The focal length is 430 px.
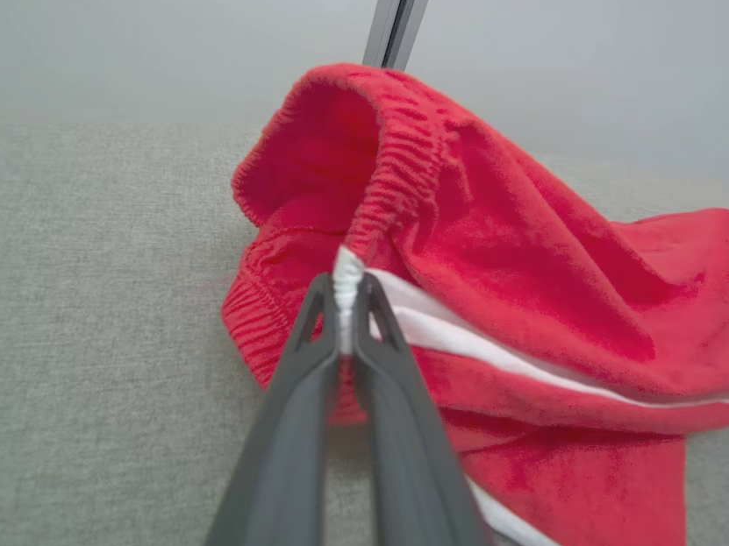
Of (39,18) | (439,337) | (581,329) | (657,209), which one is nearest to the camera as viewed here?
(439,337)

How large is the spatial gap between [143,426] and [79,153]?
0.18 meters

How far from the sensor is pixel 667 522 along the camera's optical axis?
0.494ft

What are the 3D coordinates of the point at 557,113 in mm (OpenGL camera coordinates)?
(322, 267, -704)

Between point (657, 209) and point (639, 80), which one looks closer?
point (657, 209)

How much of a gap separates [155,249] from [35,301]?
4.9 cm

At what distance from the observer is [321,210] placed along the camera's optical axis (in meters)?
0.15

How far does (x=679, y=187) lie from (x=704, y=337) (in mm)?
329

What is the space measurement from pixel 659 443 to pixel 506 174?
5.05 inches

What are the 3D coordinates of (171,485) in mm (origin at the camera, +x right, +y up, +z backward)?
(-57, -63, -126)

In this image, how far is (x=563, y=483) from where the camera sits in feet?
0.48

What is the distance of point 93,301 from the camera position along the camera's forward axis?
16.3 centimetres

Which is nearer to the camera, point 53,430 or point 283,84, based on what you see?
point 53,430

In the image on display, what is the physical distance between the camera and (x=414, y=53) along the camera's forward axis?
0.58 metres

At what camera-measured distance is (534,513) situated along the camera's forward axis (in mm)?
140

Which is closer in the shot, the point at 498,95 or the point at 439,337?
the point at 439,337

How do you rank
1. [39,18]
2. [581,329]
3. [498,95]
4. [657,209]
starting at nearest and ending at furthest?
[581,329]
[657,209]
[39,18]
[498,95]

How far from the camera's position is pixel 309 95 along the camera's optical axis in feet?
0.38

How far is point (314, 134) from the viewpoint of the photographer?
0.13 m

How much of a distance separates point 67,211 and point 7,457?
117mm

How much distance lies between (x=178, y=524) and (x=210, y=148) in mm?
218

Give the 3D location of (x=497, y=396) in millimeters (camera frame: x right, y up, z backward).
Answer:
(39, -36, -127)

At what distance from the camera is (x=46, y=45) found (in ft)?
1.56
